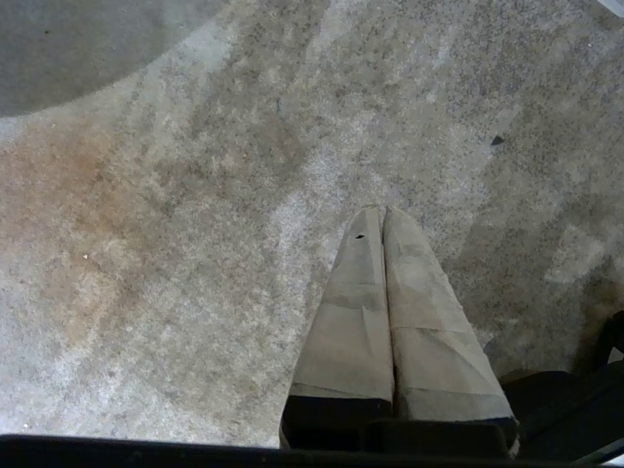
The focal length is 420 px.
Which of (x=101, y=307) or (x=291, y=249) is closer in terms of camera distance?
(x=291, y=249)

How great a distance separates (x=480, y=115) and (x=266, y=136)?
24.3 cm

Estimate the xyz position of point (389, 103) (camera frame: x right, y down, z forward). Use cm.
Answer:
(8.8, -14.6, 46.9)

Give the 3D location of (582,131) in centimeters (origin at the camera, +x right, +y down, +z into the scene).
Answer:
(30.3, -11.5, 45.0)

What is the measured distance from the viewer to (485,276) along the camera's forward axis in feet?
1.62

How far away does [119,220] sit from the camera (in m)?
0.53

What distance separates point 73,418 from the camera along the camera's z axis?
1.946ft

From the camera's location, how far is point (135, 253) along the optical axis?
1.760ft

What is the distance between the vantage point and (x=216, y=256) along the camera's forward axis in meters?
0.53

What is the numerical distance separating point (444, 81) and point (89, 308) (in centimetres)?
51.8

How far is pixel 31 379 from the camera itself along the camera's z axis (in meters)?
0.59

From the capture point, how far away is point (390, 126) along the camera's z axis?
473 mm

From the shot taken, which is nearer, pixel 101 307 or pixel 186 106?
pixel 186 106

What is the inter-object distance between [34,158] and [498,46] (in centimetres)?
55.4

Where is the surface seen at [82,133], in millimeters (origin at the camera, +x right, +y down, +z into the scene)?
(-270, -118, 514)

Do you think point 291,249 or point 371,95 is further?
point 291,249

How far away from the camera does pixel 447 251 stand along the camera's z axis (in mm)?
493

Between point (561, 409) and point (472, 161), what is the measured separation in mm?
270

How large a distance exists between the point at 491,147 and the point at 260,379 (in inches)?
16.01

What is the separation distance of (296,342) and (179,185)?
24.2 cm

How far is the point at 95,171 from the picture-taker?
52.2 cm
